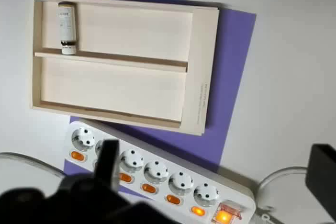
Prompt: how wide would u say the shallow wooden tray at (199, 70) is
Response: 18.8 cm

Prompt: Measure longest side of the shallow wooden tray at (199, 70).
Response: 28.7 cm

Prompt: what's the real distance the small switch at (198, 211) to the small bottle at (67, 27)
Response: 34.7 cm

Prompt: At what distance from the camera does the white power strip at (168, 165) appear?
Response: 53.5 cm

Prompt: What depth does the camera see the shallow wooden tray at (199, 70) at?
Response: 52.3 cm

